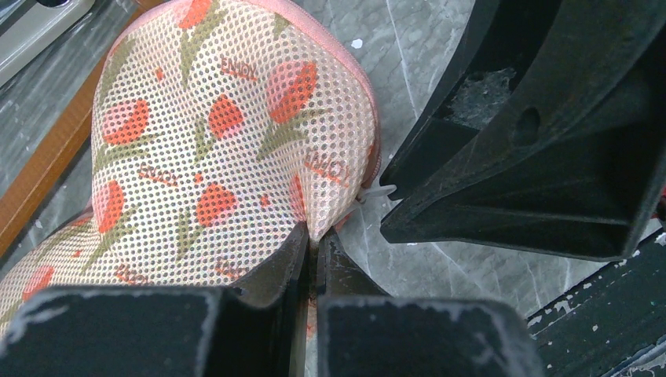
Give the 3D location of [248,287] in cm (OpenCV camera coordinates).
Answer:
(-1.9, 2.2, 7.8)

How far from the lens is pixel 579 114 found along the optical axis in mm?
62

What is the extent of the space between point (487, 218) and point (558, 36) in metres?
0.07

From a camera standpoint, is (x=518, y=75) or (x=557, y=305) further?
(x=557, y=305)

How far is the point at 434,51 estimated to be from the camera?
0.753 feet

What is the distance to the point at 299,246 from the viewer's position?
110 millimetres

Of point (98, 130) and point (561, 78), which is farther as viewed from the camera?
point (98, 130)

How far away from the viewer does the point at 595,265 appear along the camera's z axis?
0.23 metres

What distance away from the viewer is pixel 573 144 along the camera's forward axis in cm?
8.6

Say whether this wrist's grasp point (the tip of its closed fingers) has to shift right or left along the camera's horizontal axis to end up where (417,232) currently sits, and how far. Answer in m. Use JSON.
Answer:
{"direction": "right", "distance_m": 0.038}

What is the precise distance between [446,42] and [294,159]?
160 mm

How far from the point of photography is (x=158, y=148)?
0.17 m

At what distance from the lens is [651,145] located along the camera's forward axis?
7.1 cm

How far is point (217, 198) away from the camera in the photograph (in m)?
0.17

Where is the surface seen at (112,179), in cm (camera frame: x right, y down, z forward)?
(-11.3, -0.6, 17.4)

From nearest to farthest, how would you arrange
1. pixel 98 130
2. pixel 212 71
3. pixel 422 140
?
pixel 422 140 → pixel 212 71 → pixel 98 130

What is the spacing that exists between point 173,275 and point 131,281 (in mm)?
23

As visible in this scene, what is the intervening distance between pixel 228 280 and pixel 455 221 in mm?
103

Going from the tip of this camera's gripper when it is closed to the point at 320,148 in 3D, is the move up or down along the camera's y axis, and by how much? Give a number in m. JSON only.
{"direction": "up", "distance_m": 0.033}

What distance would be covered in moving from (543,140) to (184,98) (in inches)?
6.04

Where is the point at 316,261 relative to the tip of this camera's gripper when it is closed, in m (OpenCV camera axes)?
(0.001, 0.005, -0.044)

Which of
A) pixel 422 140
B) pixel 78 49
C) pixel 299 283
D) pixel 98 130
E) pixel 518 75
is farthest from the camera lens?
pixel 78 49

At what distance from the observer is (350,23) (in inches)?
9.03

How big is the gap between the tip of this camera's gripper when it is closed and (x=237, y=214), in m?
0.04

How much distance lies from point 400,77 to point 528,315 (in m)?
0.19

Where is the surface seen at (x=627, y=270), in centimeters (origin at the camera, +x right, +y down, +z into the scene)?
(20.4, 5.5, 23.2)
